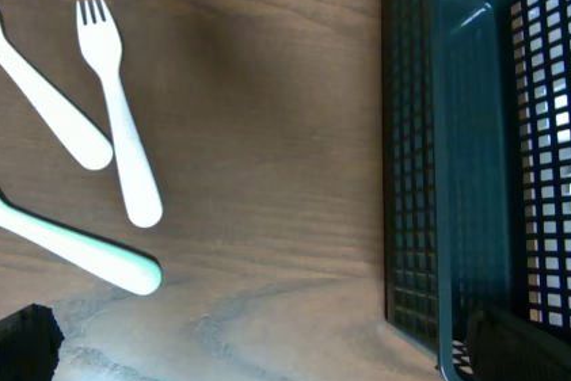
What is the fingertip distance to the black basket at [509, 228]? (in centimetres) Leave out the unit. Answer: 30.1
